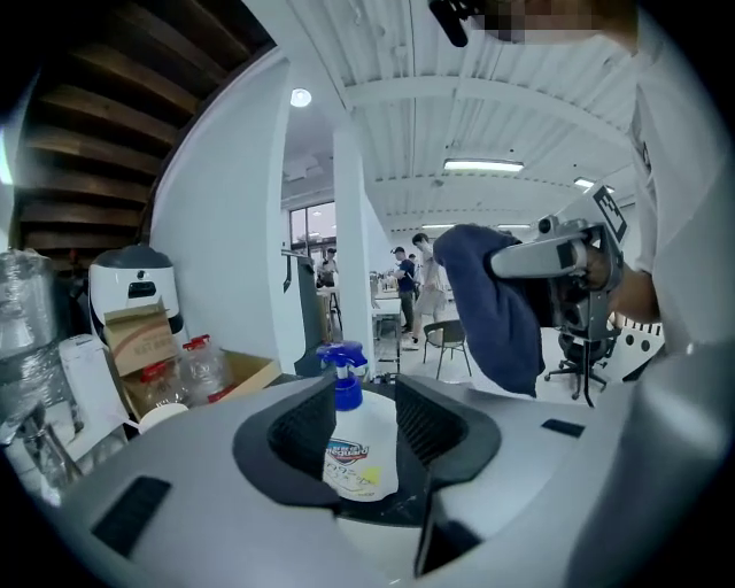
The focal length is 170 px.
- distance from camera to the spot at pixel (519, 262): 0.1 m
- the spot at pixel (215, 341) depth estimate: 0.8 m
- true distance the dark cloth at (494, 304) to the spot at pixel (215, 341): 1.2 m
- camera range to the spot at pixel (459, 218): 3.9 m
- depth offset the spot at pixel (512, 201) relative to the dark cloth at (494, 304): 3.1 m
